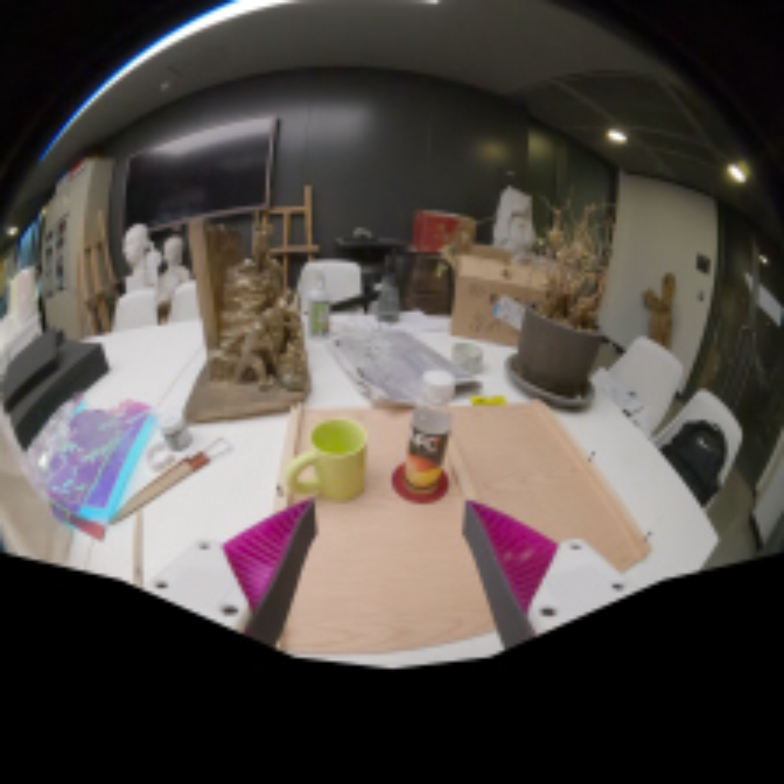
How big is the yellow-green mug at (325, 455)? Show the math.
Actual size ≈ 10.0 cm
Opposite edges: (325, 425), (325, 495)
Size in the image = 495 - 425 = 70 px
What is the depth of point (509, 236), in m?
2.072
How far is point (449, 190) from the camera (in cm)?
222.3
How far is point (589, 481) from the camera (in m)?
0.469
